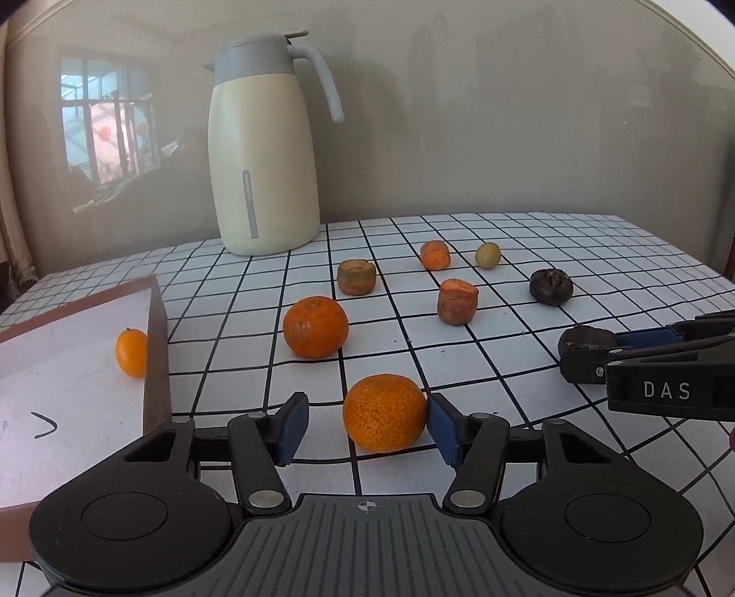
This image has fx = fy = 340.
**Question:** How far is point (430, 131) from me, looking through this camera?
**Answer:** 0.468 metres

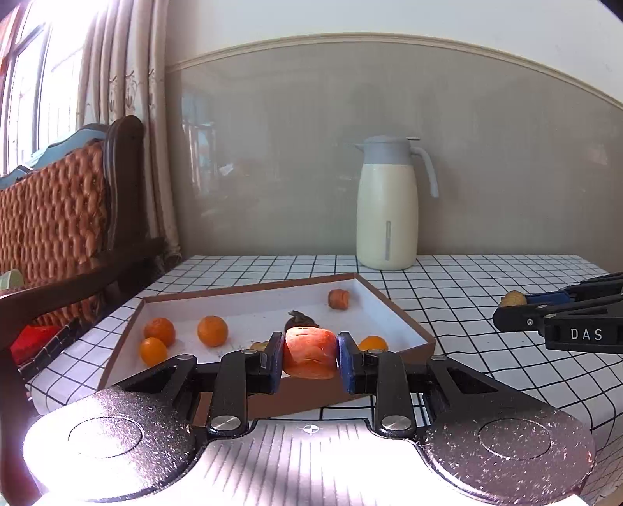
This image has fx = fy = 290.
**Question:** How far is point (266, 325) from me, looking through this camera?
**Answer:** 0.396 metres

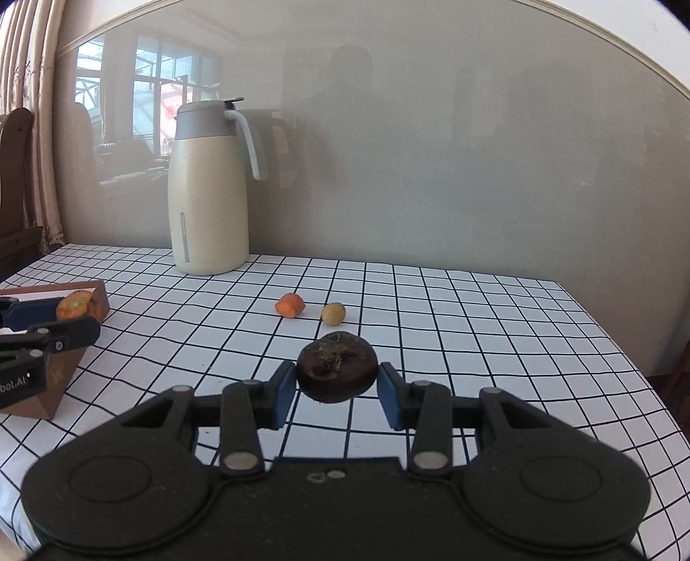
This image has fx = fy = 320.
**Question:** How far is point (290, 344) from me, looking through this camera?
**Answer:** 0.339 metres

